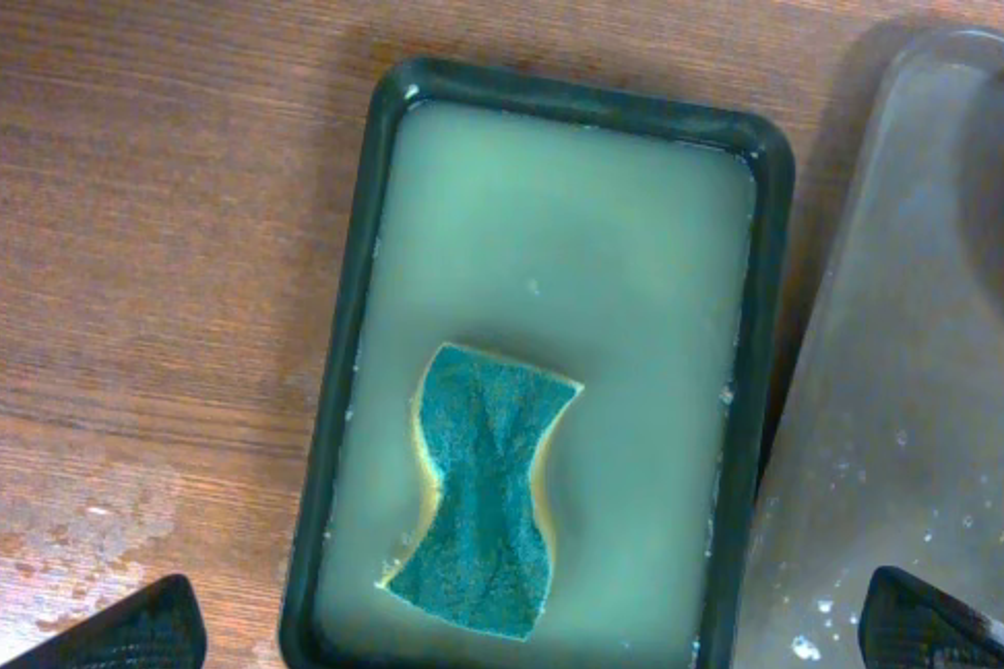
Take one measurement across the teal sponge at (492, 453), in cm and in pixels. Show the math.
Physical size ≈ 11.3 cm
Edge pixels: (458, 624), (511, 361)
Apparent size = √((511 − 458)² + (624 − 361)²) = 268 px
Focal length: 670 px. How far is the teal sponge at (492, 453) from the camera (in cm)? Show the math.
Depth = focal length × physical size / apparent size = 670 × 11.3 / 268 = 28.3 cm
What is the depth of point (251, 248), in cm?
32.0
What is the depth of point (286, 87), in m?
0.327
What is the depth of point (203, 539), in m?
0.308
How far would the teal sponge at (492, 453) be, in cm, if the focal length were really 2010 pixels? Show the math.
Depth = focal length × physical size / apparent size = 2010 × 11.3 / 268 = 84.8 cm
